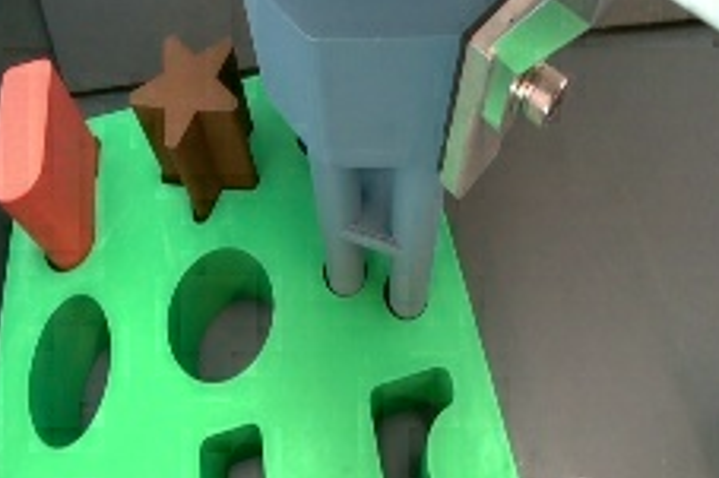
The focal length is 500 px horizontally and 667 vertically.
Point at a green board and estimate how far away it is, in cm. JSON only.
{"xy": [153, 463], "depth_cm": 21.6}
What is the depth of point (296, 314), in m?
0.242
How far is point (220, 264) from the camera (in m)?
0.268
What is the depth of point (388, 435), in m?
0.263
